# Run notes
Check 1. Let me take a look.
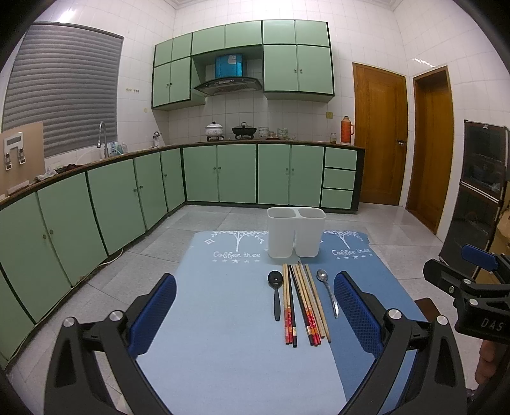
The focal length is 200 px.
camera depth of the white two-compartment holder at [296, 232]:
495 mm
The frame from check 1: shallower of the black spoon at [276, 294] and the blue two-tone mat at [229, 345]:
The blue two-tone mat
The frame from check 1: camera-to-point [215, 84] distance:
1864 mm
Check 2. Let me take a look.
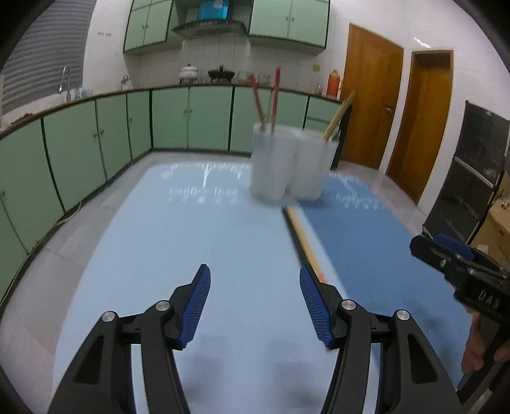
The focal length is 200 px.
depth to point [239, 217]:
299 mm
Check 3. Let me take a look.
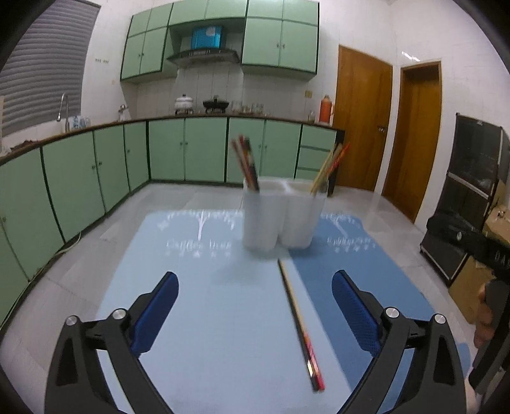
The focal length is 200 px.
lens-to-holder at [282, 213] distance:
345 mm
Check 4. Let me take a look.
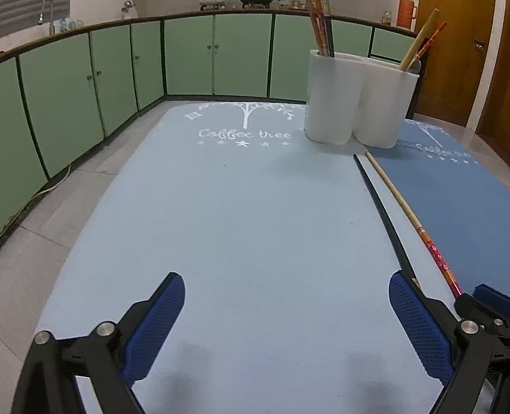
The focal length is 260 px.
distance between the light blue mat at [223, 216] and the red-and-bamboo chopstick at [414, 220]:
183 mm
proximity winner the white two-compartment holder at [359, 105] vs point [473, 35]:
The white two-compartment holder at [359, 105]
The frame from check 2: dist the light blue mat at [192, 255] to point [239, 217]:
100 mm
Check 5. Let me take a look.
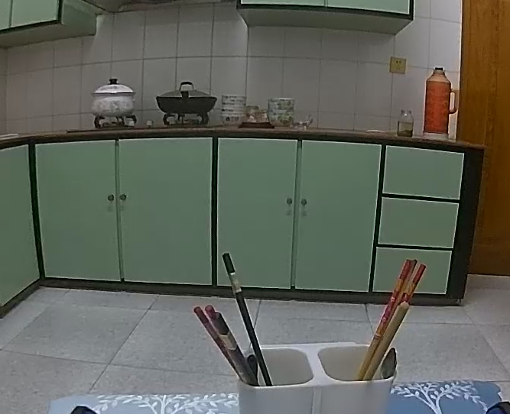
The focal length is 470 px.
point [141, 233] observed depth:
2158 mm
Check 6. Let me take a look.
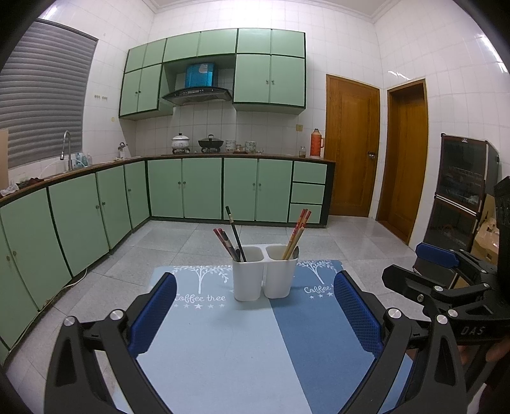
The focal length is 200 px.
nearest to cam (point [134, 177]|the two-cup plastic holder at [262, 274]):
The two-cup plastic holder at [262, 274]
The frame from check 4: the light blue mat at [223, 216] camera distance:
229 mm
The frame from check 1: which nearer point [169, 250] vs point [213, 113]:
Point [169, 250]
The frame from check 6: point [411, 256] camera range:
1567 mm
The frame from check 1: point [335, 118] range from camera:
2158 mm
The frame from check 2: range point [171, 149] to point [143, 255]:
2143 mm
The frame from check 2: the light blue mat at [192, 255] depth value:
228 mm
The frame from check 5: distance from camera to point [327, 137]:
1980 mm
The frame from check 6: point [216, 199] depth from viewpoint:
2097 mm
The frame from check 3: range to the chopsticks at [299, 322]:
232 mm
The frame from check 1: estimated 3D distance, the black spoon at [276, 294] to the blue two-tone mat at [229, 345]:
149 mm
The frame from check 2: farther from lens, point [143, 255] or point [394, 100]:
Point [394, 100]
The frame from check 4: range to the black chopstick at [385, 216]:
226 mm
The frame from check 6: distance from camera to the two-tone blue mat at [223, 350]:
308 mm
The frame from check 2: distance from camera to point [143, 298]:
168 mm
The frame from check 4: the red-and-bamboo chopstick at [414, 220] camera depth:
220 mm
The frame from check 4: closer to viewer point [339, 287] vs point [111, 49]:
Point [339, 287]
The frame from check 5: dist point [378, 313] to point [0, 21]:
2433 mm
